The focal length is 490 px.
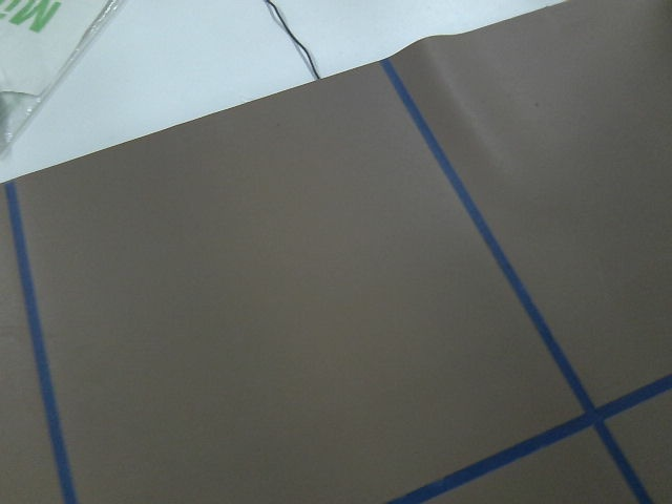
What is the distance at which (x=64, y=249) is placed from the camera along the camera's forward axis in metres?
0.447

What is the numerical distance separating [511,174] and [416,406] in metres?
0.236

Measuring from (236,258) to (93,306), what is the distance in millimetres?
129

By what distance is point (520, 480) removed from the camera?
366mm

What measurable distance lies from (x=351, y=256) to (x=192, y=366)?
16.4 cm

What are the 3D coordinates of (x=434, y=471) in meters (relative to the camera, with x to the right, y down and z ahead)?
(0.074, 0.164, 0.369)

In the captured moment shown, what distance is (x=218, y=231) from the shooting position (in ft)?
1.478

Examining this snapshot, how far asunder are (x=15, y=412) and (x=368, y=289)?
306 millimetres

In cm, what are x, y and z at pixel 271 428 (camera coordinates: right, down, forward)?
(-5.1, 13.7, 38.4)

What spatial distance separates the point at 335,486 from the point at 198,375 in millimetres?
139

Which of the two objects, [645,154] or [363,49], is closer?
[645,154]

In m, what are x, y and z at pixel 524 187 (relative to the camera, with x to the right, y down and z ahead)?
(0.177, -0.064, 0.461)

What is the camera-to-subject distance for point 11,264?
443mm

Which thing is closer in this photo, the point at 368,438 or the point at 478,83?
the point at 368,438

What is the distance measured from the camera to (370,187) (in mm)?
465

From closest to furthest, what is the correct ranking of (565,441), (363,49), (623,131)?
(565,441) → (623,131) → (363,49)

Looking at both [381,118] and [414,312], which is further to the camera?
[381,118]

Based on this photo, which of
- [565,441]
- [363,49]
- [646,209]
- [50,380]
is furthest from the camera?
[363,49]

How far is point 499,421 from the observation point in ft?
1.254

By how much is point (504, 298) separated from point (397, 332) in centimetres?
9.8

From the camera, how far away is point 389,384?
39.5 centimetres

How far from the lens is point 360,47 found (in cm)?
65.5

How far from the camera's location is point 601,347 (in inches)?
15.85
